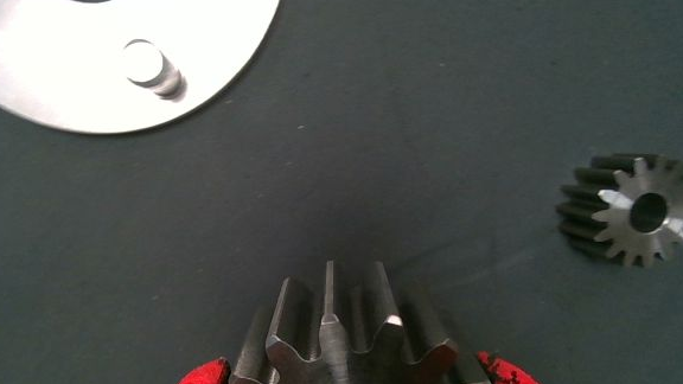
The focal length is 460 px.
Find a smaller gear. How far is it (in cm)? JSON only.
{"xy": [624, 213], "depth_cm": 16.8}
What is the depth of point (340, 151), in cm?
18.1
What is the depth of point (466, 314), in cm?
20.0
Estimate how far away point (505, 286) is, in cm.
19.8
